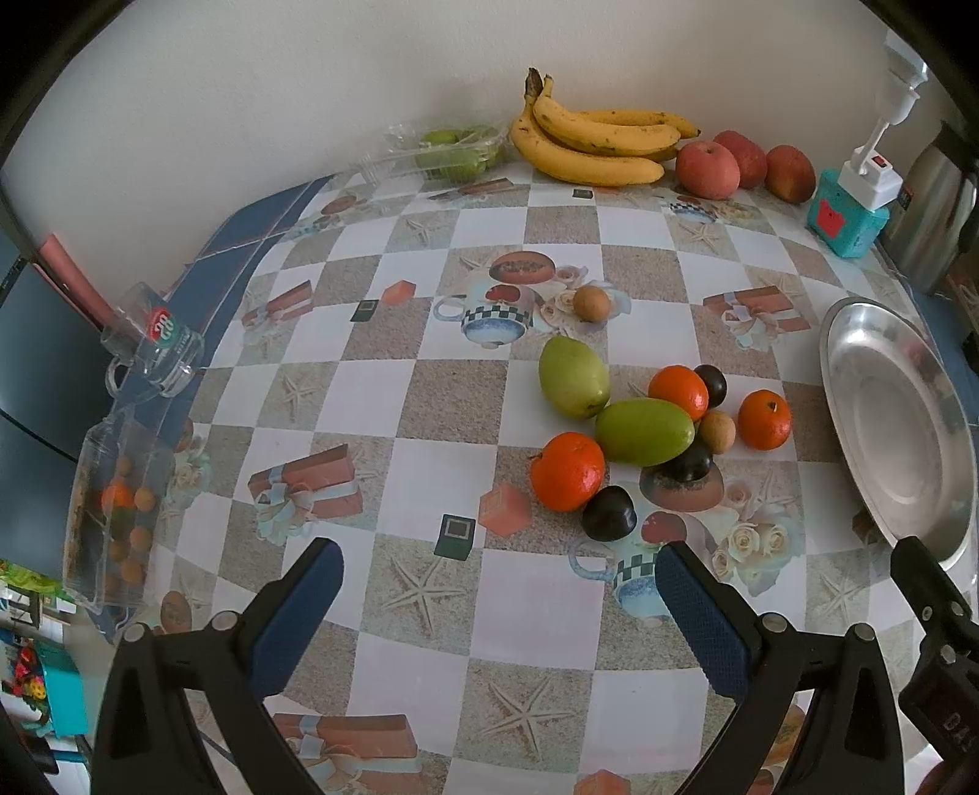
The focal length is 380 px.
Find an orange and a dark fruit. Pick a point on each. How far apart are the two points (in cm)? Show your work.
Orange: pixel (569, 468), depth ≈ 17.3 cm
Dark fruit: pixel (610, 514), depth ≈ 17.1 cm
Difference in the image plane ≈ 3.1 cm
Depth difference = 17.3 - 17.1 = 0.2 cm
Total distance = √(difference in the image plane² + depth difference²) = √(3.1² + 0.2²) = 3.1 cm
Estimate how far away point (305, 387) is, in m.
0.262
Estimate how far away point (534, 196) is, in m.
0.320
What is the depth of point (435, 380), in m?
0.246
